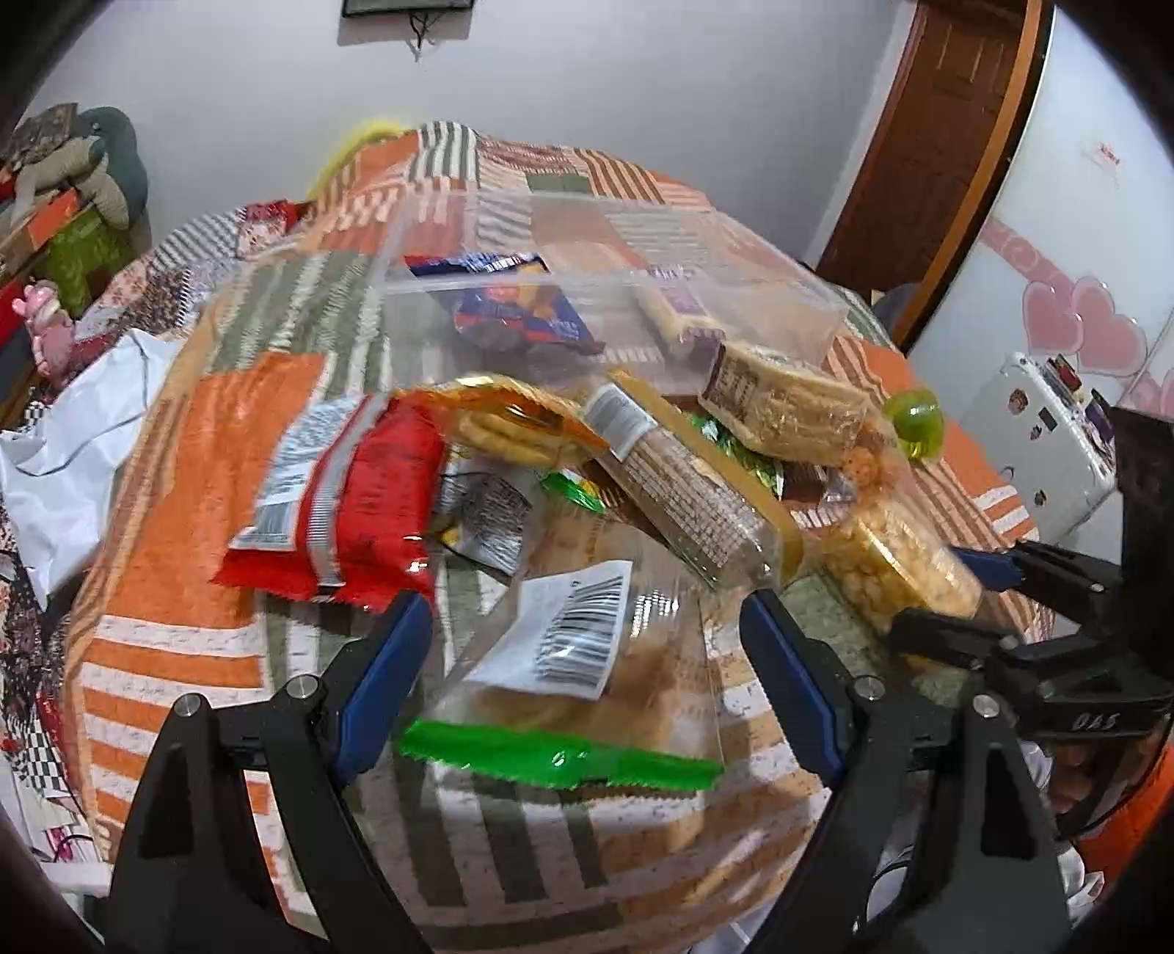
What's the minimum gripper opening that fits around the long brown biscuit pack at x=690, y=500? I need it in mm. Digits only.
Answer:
38
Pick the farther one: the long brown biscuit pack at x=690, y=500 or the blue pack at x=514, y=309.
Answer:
blue pack
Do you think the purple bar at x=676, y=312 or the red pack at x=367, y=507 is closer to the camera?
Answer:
red pack
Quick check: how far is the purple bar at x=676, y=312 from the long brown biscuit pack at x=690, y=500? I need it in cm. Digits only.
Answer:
10.0
